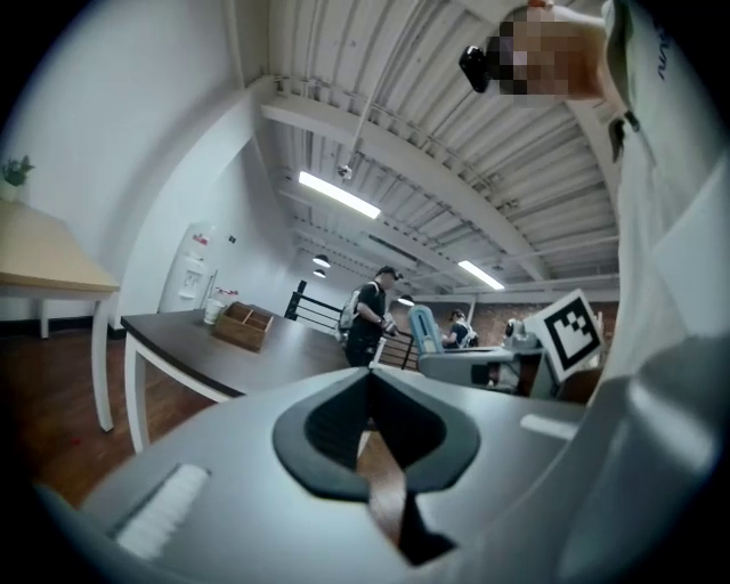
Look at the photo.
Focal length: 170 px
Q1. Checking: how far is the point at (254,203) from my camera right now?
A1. The point at (254,203) sits about 251.3 cm away.

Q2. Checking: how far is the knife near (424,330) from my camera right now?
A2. The knife near (424,330) sits about 20.0 cm away.

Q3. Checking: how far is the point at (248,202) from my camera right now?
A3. The point at (248,202) sits about 230.7 cm away.

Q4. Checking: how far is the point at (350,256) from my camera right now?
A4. The point at (350,256) sits about 489.2 cm away.

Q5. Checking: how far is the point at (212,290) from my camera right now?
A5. The point at (212,290) sits about 229.6 cm away.

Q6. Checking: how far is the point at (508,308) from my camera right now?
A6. The point at (508,308) sits about 342.7 cm away.

